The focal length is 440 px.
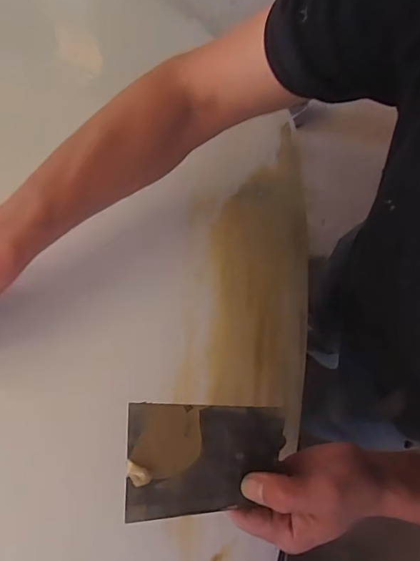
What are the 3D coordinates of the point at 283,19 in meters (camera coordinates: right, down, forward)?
(0.054, -0.192, 0.324)

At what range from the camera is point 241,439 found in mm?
344

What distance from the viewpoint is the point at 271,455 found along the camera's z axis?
0.357m

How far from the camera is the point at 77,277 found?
0.482 meters

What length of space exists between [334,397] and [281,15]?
2.372ft

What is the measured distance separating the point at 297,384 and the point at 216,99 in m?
0.314

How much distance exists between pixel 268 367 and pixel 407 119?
29.2 centimetres

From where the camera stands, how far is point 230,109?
401mm

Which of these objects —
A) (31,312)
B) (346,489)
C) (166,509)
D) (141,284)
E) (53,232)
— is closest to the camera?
(166,509)

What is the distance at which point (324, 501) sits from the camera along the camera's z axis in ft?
1.023

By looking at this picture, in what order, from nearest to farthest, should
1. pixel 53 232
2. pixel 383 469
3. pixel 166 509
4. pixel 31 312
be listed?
1. pixel 166 509
2. pixel 383 469
3. pixel 53 232
4. pixel 31 312

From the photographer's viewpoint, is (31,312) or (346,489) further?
(31,312)

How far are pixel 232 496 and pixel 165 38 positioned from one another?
0.806 meters

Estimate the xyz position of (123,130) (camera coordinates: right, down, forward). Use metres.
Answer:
(-0.077, -0.134, 0.393)

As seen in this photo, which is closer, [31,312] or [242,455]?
[242,455]

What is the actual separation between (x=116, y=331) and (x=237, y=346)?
13.9 cm

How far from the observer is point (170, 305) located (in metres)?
0.511

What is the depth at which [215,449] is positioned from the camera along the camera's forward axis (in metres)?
0.327

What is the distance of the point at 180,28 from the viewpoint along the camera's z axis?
0.807m

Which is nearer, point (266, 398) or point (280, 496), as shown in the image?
point (280, 496)

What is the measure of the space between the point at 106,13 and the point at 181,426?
77.1cm

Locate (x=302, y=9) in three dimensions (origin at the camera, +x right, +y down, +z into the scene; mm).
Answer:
(67, -195, 317)

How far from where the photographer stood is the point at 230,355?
1.602ft
